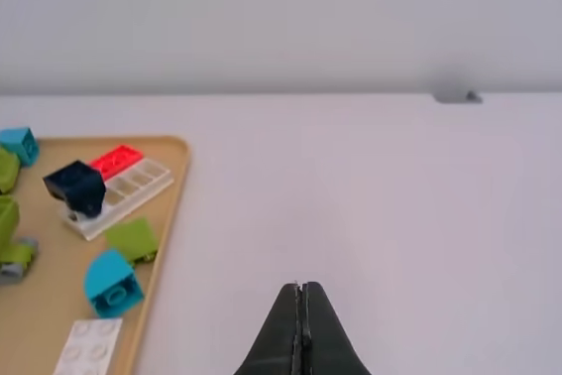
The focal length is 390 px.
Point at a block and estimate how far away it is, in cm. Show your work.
Location: (17, 140)
Endpoints: (12, 152), (30, 129)
Span in the image = √((30 - 12)² + (152 - 129)²) = 29 px
Actual span ≈ 2.8 cm
Distance = focal length × actual span / span in the image = 390 × 2.8 / 29 = 37.7 cm
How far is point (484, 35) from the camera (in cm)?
53.9
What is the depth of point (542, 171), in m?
0.408
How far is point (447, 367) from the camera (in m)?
0.246
